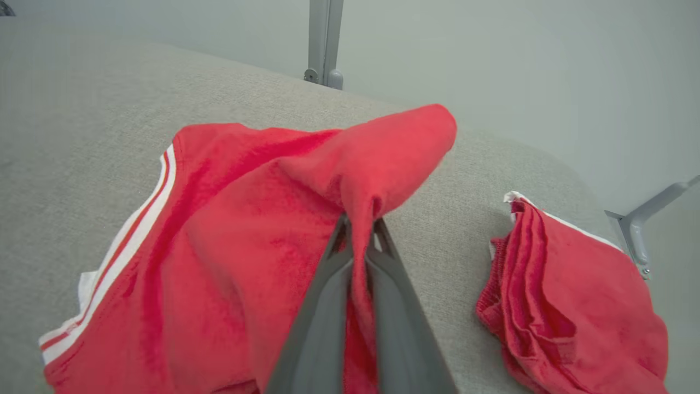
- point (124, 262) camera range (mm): 170
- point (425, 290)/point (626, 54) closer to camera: point (425, 290)
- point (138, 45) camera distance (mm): 387
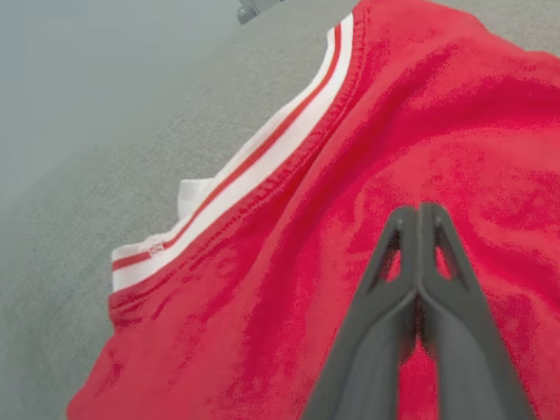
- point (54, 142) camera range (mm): 901
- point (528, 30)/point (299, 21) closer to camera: point (528, 30)
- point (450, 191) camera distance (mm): 148
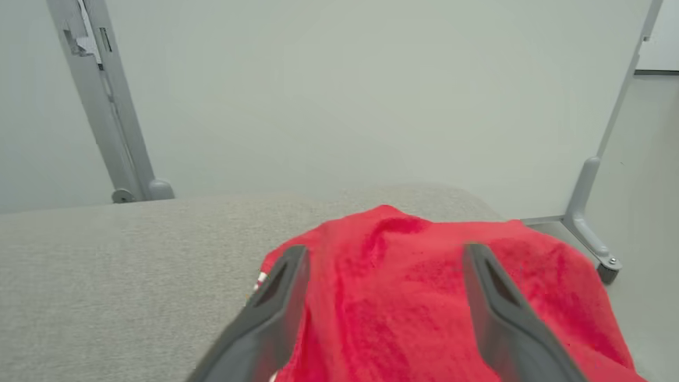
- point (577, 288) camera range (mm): 217
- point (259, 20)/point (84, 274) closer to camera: point (84, 274)
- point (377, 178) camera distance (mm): 822
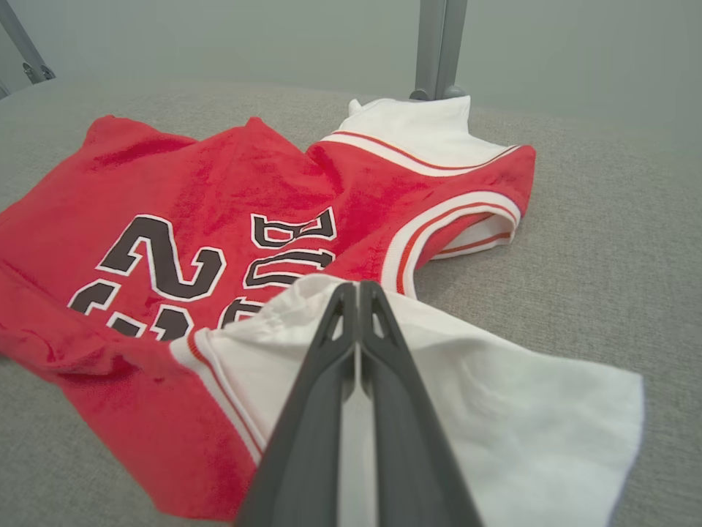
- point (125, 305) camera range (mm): 204
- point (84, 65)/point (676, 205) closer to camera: point (676, 205)
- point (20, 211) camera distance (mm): 269
